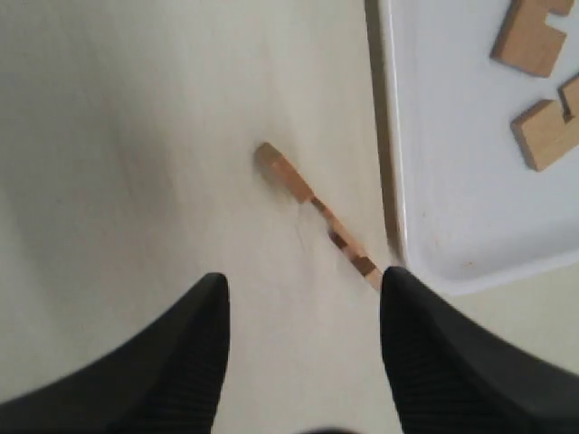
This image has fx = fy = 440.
the white tray @ <452, 208> range from camera	19.4 cm
the spot at pixel <372, 101> range from camera	17.3 cm
the spot at pixel <334, 386> range from camera	20.6 cm
the spot at pixel <314, 101> range from camera	16.7 cm
the spot at pixel <557, 370> range from camera	6.9 cm
